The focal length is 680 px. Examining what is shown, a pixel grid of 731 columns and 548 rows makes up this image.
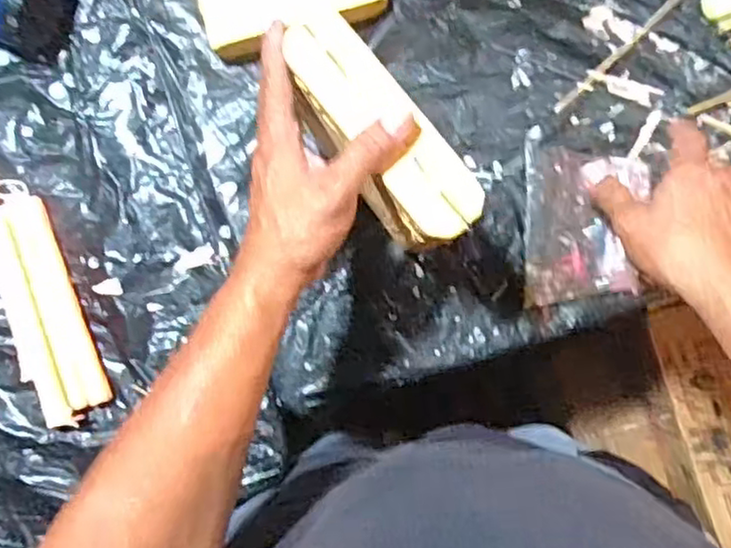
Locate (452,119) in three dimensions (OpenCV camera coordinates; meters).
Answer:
(0.075, -0.140, 0.608)

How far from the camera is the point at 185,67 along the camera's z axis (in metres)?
0.593

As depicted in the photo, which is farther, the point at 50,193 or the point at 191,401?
the point at 50,193

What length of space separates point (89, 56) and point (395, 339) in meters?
0.378

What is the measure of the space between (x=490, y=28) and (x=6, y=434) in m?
0.557

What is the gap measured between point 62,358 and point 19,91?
249 millimetres

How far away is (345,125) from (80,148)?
0.314m

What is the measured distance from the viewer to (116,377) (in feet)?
1.945

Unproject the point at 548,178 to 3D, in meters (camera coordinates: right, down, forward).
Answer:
(0.154, -0.085, 0.597)

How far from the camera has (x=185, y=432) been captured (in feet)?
1.161

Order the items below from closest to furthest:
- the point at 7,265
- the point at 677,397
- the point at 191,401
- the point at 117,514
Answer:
the point at 117,514 → the point at 191,401 → the point at 7,265 → the point at 677,397

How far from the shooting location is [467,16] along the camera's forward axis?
0.599 m

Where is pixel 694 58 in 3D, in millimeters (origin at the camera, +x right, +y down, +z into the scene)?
(282, -189, 606)

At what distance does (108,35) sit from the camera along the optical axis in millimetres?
592

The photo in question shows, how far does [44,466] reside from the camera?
0.581m

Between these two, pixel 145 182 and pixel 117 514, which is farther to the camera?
pixel 145 182

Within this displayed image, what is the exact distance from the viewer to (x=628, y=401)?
110.1 centimetres

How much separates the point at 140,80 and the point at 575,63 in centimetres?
38.8

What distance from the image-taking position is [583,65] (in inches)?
23.74

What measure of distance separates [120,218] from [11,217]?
0.097 metres

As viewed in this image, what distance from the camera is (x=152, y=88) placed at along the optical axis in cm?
59.4

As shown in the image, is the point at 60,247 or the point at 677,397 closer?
the point at 60,247

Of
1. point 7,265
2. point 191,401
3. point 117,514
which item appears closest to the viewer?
point 117,514
